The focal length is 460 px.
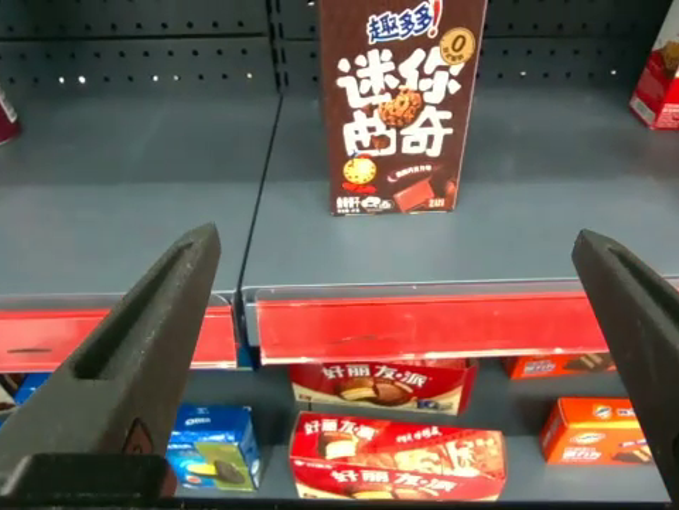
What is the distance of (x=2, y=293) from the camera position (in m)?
0.261

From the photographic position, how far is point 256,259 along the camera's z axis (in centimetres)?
27.4

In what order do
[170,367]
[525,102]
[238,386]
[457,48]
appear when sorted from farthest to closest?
[238,386] → [525,102] → [457,48] → [170,367]

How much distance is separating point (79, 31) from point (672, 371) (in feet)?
1.724

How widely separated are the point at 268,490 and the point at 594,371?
0.431m

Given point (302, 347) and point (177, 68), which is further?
point (177, 68)

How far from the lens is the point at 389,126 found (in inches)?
10.06

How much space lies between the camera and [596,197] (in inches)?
11.35

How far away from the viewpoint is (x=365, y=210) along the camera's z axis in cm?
29.1

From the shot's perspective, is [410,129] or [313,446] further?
[313,446]

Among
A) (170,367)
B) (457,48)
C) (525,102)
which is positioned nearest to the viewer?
(170,367)

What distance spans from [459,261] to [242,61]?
30.8 centimetres

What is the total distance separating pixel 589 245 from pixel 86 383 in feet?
0.361

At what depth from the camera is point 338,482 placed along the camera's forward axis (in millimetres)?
472

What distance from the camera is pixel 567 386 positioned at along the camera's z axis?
573 mm

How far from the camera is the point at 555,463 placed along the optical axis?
508mm

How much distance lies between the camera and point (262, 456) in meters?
0.554

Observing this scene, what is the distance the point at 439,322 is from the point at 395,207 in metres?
0.084

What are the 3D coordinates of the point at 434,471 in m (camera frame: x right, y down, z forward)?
(0.091, 0.205, 0.435)

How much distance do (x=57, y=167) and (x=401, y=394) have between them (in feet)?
1.372

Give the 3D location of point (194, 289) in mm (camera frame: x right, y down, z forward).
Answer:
(-33, 8, 109)

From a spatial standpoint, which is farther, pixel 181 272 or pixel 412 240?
pixel 412 240

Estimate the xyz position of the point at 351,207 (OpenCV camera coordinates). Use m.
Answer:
(0.008, -0.030, 0.291)
